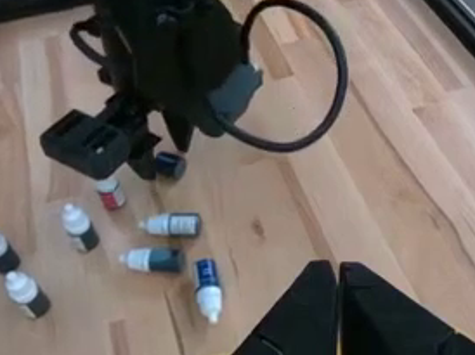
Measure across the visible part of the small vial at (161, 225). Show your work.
Real size ≈ 4.9 cm
Endpoints: (139, 225), (200, 225)
Size in pixels = 200 − 139 = 61 px
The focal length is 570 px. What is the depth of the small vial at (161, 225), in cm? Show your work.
Distance from the camera = focal length × real size / size in pixels = 570 × 4.9 / 61 = 45.8 cm
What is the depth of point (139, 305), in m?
0.418
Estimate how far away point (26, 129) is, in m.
0.531
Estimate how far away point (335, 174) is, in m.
0.492
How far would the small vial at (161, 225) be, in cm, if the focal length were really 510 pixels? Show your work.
Distance from the camera = focal length × real size / size in pixels = 510 × 4.9 / 61 = 41.0 cm
